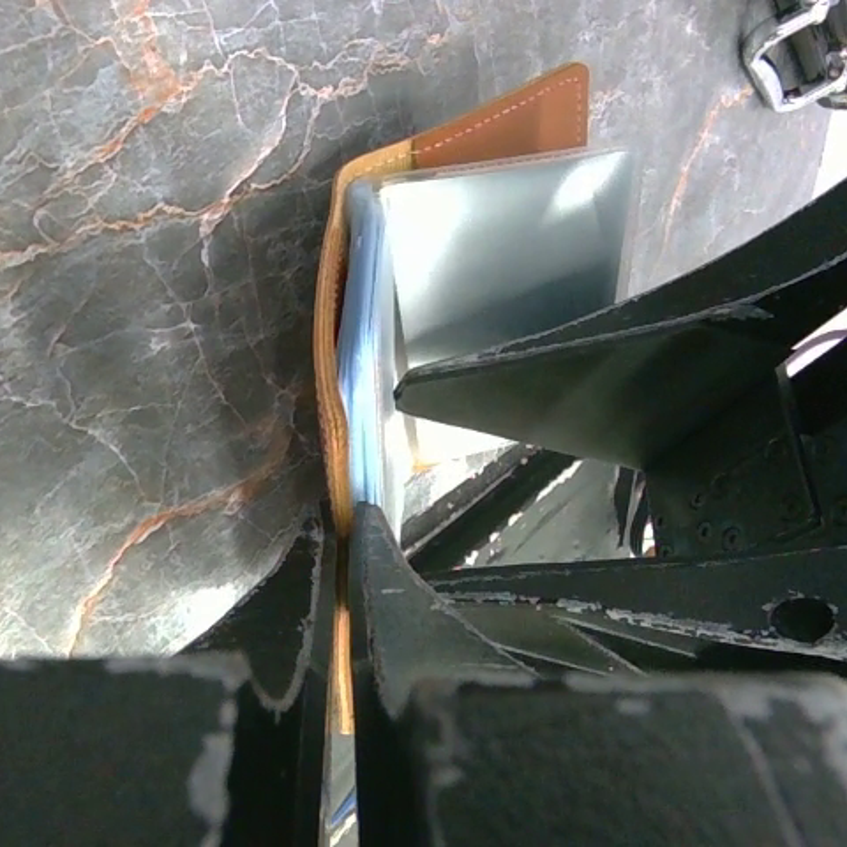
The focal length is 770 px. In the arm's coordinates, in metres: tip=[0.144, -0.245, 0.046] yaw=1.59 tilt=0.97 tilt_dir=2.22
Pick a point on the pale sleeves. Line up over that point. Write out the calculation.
Pale sleeves: pixel (503, 247)
Where the gripper would land: (208, 465)
Error right in the image ≈ 0.073 m
Error up in the image ≈ 0.044 m
Image right, in the arm's axes = (cos(yaw), sin(yaw)) = (cos(1.59), sin(1.59)) = (-0.019, 1.000)
Image up, in the arm's axes = (-sin(yaw), cos(yaw)) = (-1.000, -0.019)
Move = error right * image right + error up * image up = 0.073 * (-0.019, 1.000) + 0.044 * (-1.000, -0.019) = (-0.045, 0.072) m
Goal = tip + move = (0.144, -0.245) + (-0.045, 0.072) = (0.099, -0.173) m
Distance to move = sqrt((-0.045)^2 + 0.072^2) = 0.085 m
Lined up before the move (within 0.02 m)? 0.085 >= 0.02, so no
